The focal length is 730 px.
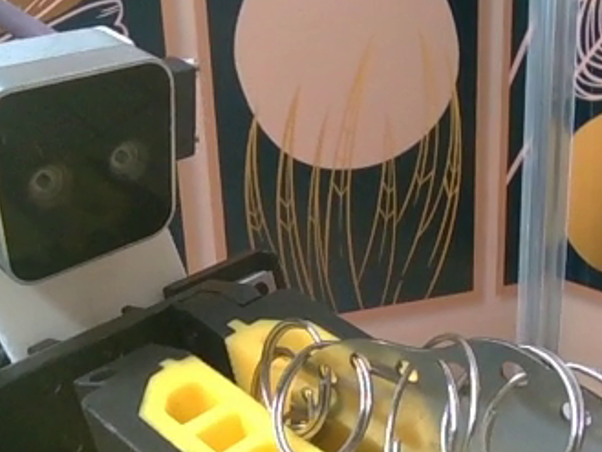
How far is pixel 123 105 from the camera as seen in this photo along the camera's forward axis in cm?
14.6

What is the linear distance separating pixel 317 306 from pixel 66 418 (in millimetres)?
63

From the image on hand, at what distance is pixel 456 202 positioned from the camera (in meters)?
0.860

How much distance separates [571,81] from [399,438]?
2.659 ft

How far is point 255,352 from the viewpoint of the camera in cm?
15.4

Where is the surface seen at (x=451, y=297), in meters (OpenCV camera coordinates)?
(0.183, 0.087, 0.877)

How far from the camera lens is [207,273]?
19.8cm

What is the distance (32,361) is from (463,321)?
78.6 cm

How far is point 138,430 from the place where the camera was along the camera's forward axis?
0.431ft

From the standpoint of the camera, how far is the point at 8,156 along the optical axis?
0.132 m

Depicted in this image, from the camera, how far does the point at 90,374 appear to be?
150 mm

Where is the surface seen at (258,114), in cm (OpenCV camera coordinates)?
(-4.3, -11.2, 75.6)

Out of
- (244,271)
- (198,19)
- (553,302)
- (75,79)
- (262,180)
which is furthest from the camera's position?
(553,302)

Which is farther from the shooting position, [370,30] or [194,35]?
[370,30]

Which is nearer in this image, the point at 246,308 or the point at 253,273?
the point at 246,308

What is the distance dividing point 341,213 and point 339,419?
0.675 meters

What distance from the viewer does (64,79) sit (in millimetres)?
135

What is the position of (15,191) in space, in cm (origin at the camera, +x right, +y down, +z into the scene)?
(-5.3, -0.6, 13.6)

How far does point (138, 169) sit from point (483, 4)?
75.3cm

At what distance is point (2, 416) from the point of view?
14.6 centimetres

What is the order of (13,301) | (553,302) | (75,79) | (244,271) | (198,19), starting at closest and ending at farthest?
(75,79), (13,301), (244,271), (198,19), (553,302)

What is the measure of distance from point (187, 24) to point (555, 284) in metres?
0.531
